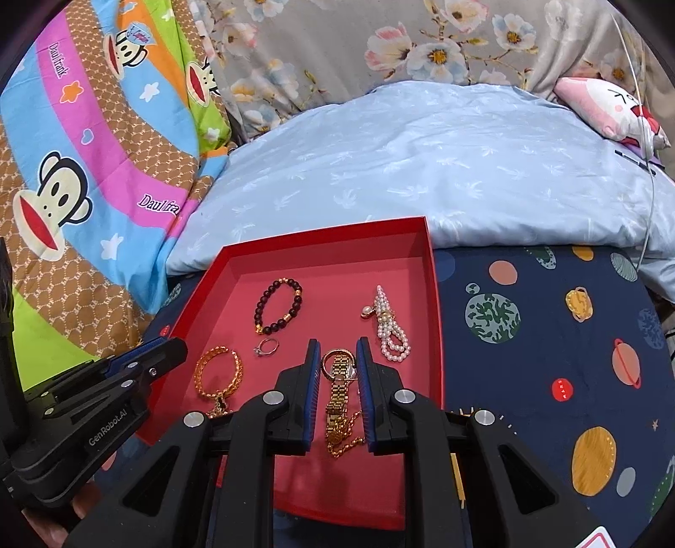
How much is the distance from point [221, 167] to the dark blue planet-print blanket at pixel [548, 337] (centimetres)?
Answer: 76.8 centimetres.
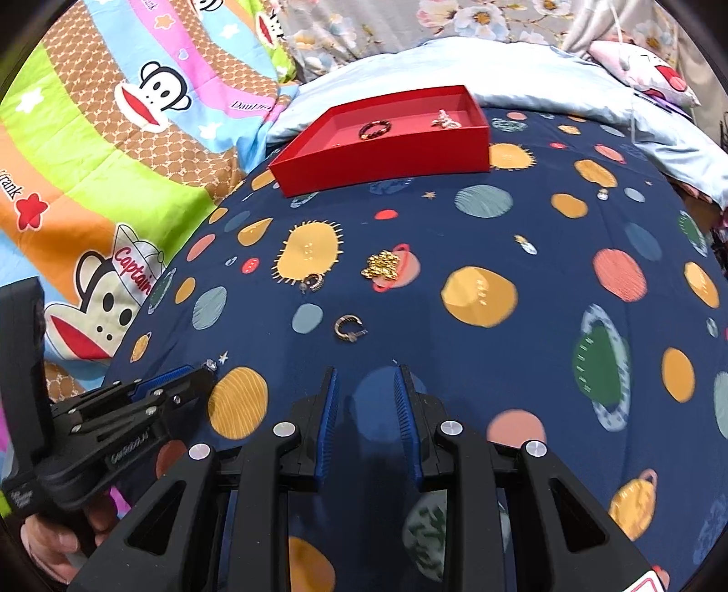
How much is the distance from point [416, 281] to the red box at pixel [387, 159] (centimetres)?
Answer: 14.5 centimetres.
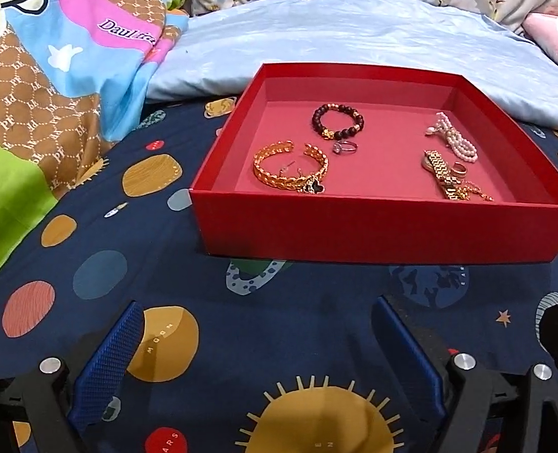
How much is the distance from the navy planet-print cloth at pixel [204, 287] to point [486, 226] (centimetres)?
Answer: 15.9 centimetres.
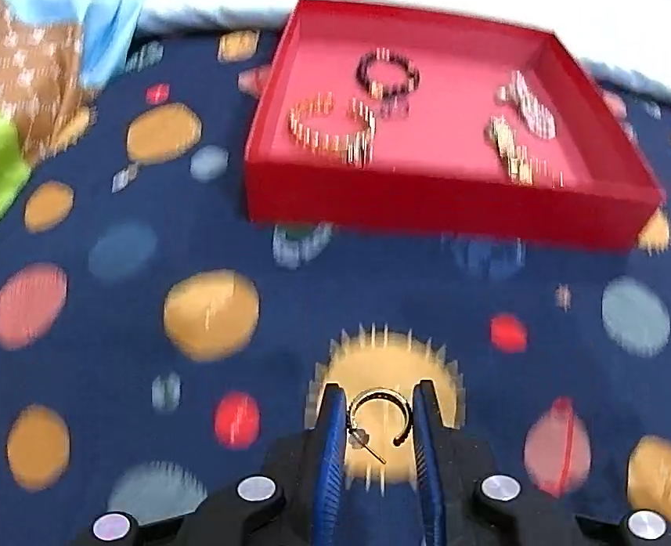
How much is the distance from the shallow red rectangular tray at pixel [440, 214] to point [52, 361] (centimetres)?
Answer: 21.6 centimetres.
